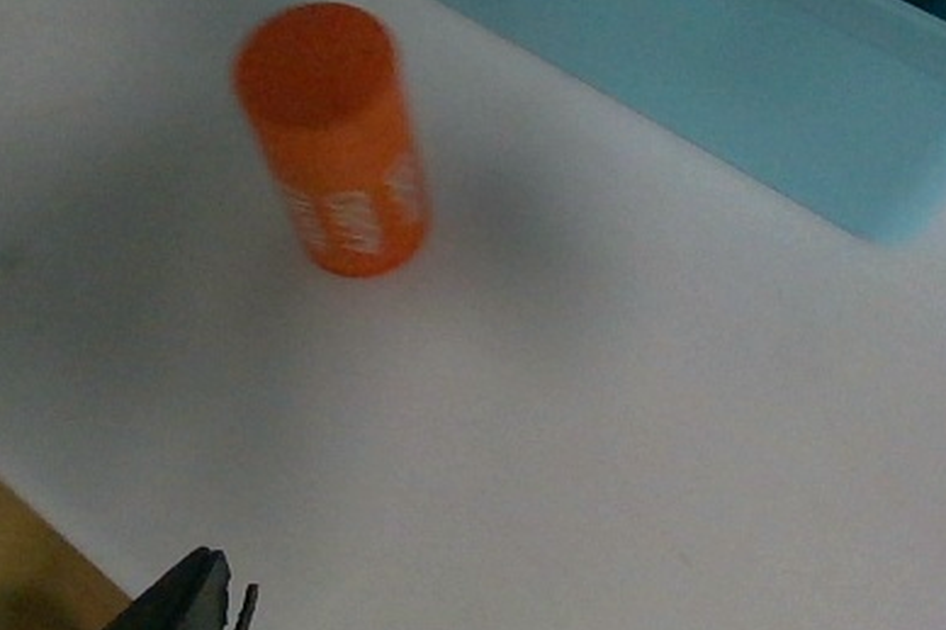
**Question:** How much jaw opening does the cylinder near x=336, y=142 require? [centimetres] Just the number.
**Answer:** 4.2

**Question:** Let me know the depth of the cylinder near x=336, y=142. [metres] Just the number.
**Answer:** 0.257

